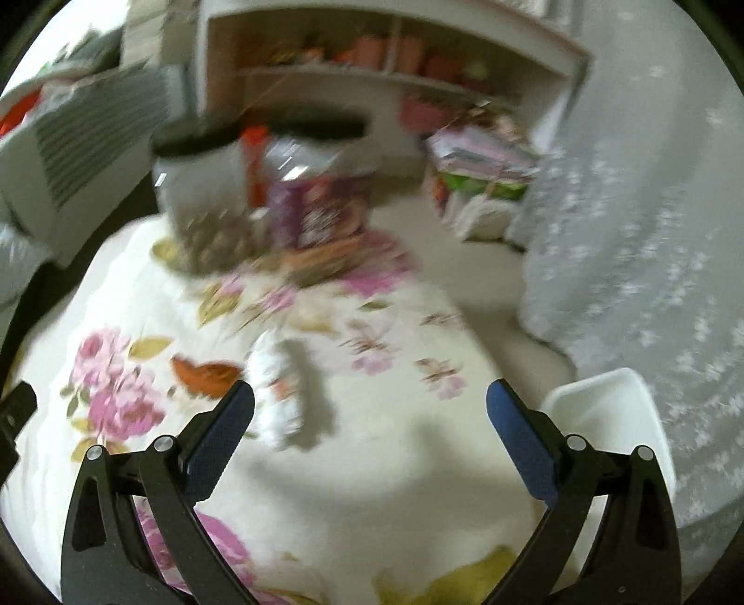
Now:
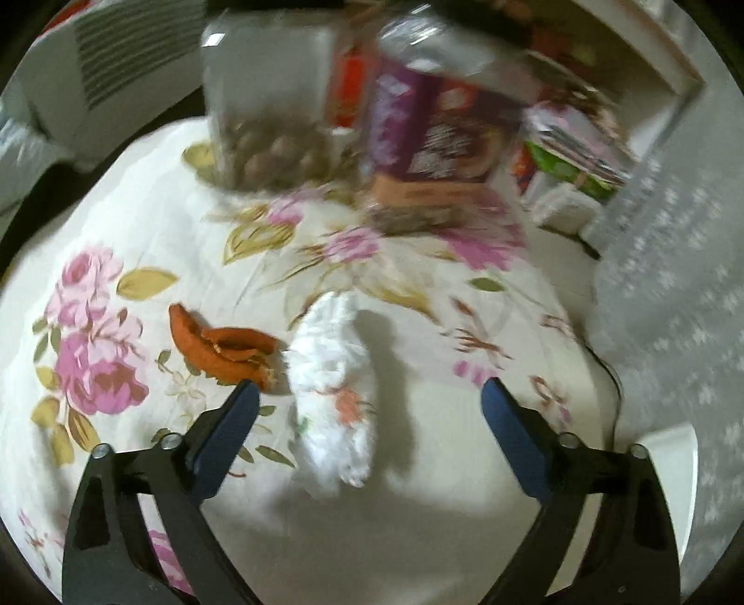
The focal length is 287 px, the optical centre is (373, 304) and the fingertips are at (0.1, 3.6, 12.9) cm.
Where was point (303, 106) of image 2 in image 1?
[230, 207]
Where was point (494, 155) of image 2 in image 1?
[359, 214]
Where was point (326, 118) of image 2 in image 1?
[249, 205]
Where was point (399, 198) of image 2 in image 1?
[303, 262]
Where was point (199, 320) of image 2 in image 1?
[192, 362]
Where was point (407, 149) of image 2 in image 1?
[295, 232]
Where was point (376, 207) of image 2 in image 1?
[291, 270]
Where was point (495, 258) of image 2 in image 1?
[384, 285]
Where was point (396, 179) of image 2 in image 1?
[297, 251]
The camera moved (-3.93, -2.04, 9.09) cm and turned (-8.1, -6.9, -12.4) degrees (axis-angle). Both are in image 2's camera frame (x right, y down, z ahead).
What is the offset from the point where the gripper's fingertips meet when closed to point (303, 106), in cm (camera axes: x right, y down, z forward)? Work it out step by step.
Same point in image 1: (230, 207)
Lens distortion: too large to triangulate
Depth ≈ 15.9 cm
Right of the camera ≈ -4.8 cm
Down from the camera ≈ -13.6 cm
From the fingertips = (right, down, depth) - fingertips = (-4.8, -13.6, 15.9) - (0.1, 3.6, 12.9) = (-4.9, -17.2, 3.0) cm
Would the fingertips close on that exact spot? no
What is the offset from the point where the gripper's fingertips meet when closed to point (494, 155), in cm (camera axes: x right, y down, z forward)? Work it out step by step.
Same point in image 1: (359, 214)
Lens distortion: too large to triangulate
Depth ≈ 16.1 cm
Right of the camera ≈ 8.1 cm
Down from the camera ≈ -10.0 cm
From the fingertips = (right, down, depth) - fingertips = (8.1, -10.0, 16.1) - (0.1, 3.6, 12.9) = (8.0, -13.6, 3.2) cm
Would the fingertips close on that exact spot? no
